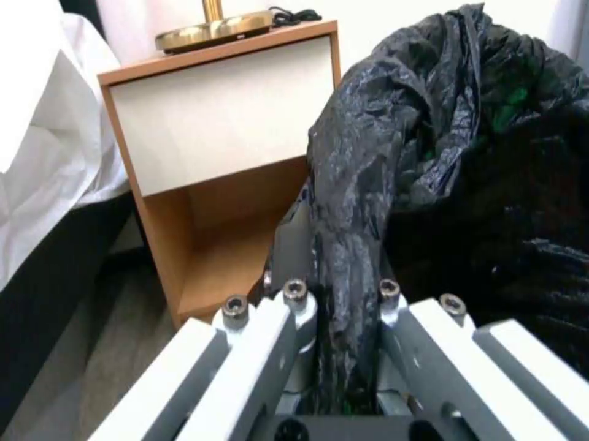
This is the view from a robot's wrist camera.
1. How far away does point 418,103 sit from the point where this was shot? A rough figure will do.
6 in or so.
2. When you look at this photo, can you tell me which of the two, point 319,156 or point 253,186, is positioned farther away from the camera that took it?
Point 253,186.
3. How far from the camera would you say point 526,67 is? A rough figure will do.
The depth is 6 in.
